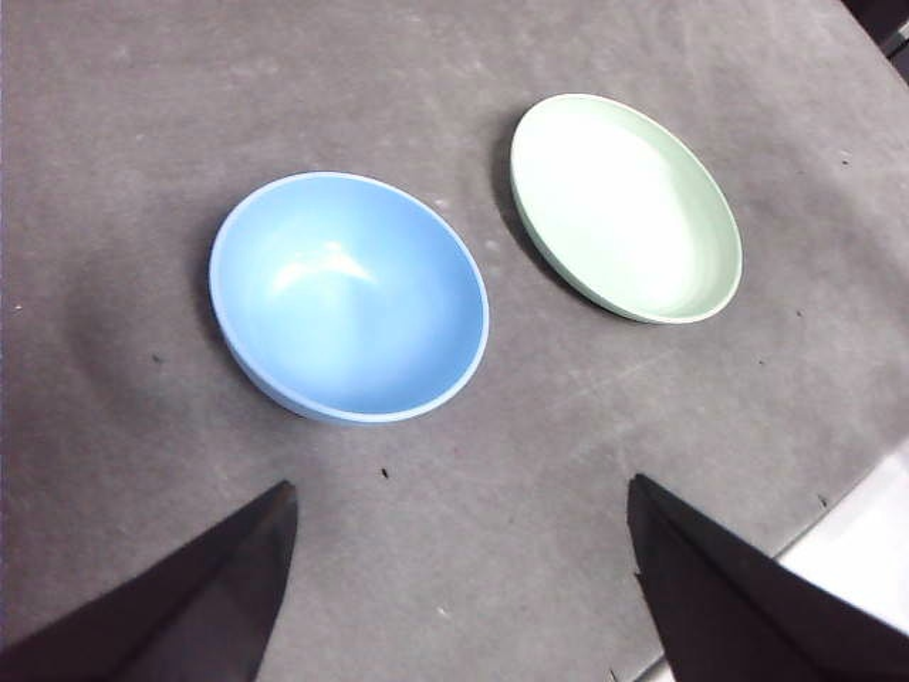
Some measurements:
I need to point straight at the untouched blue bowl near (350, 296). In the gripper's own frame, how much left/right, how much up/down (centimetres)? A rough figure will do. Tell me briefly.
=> Move 7 centimetres left and 3 centimetres down.
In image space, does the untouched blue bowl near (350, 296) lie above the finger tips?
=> Yes.
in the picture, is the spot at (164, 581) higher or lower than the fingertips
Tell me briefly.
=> In the picture, the spot at (164, 581) appears lower than the fingertips.
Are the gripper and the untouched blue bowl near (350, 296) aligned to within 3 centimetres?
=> No.
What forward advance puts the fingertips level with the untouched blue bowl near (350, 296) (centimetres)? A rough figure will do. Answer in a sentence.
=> Depth-wise, along the approach, the untouched blue bowl near (350, 296) lies in front of the fingers by 24 centimetres.
